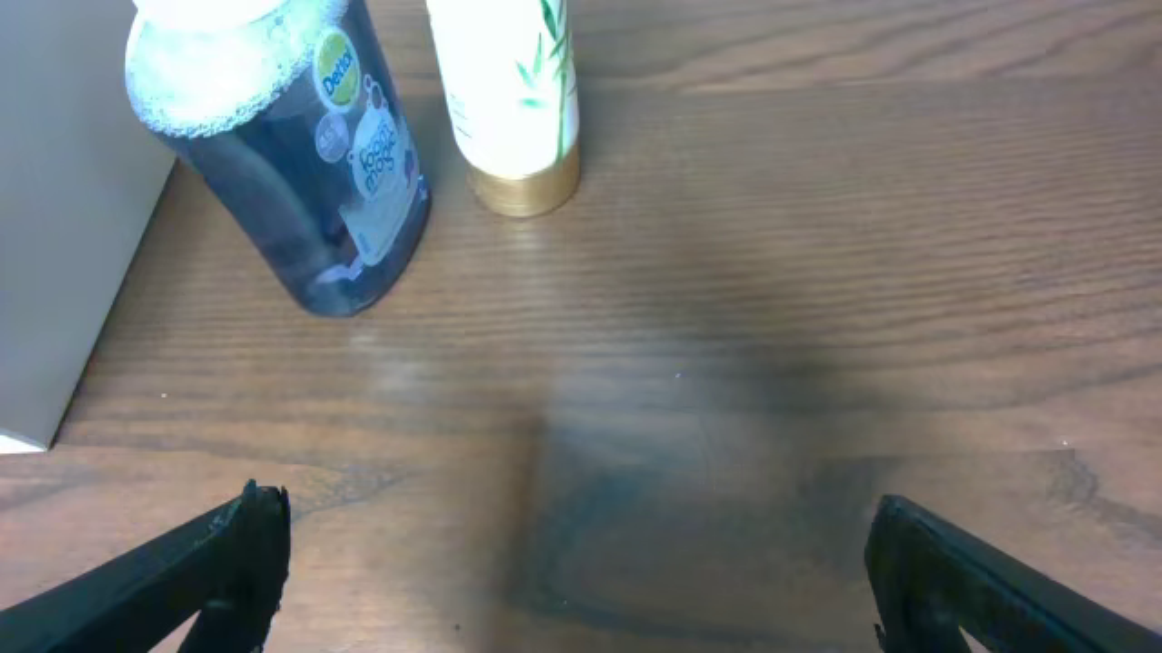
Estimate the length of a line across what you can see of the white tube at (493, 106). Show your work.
Physical span ≈ 4.6 cm
Opposite edges: (448, 112), (576, 97)
Span in pixels = √((576 - 448)² + (112 - 97)²) = 129 px
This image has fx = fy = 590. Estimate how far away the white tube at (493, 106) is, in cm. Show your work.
Depth = focal length × physical span / span in pixels = 590 × 4.6 / 129 = 21.0 cm
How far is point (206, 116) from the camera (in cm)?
14.8
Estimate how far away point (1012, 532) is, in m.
0.173
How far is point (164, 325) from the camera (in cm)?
22.5
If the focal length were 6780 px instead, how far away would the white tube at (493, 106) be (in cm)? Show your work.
Depth = focal length × physical span / span in pixels = 6780 × 4.6 / 129 = 241.8 cm
